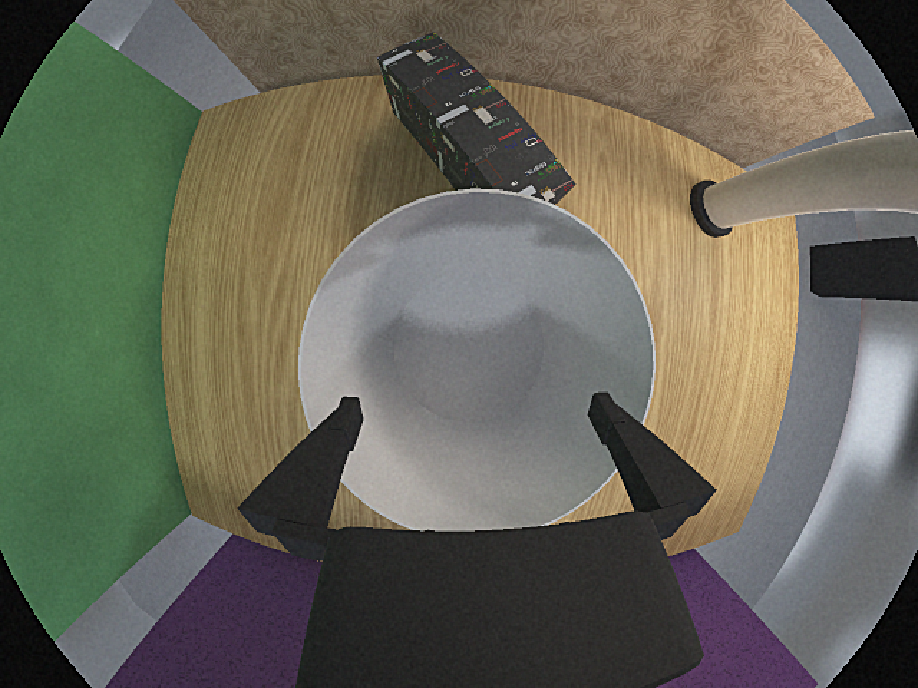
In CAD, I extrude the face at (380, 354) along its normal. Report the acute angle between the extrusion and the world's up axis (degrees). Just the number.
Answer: 74
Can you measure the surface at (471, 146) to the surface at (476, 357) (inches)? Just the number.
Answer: 9
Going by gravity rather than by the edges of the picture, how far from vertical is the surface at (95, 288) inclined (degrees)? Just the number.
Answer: 0
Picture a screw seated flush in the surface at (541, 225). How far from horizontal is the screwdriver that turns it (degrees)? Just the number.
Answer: 4
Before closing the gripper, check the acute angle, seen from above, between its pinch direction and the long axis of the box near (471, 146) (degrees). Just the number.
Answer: 56
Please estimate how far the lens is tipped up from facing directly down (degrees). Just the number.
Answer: 7
